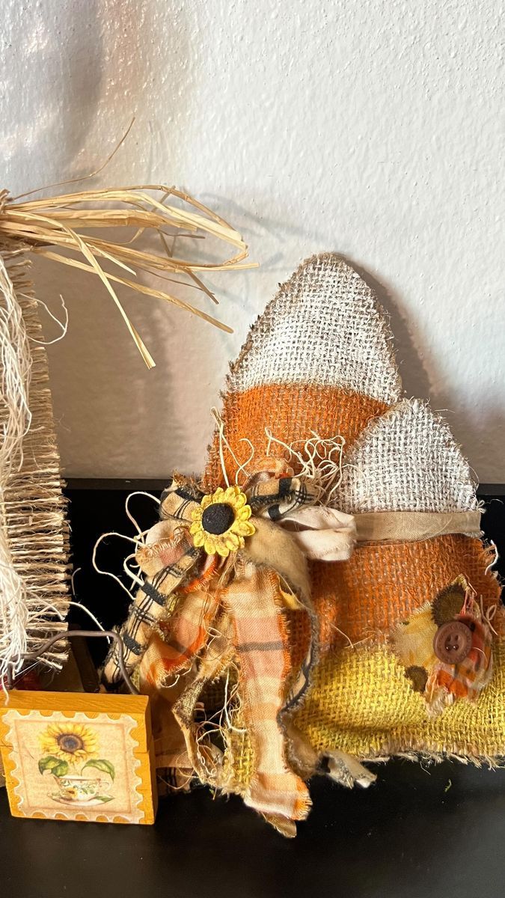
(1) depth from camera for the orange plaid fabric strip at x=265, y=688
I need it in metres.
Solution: The camera is 0.430 m from the orange plaid fabric strip at x=265, y=688.
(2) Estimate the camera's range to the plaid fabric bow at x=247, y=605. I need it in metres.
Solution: About 0.428 m.
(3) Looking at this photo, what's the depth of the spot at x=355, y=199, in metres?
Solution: Roughly 0.460 m.
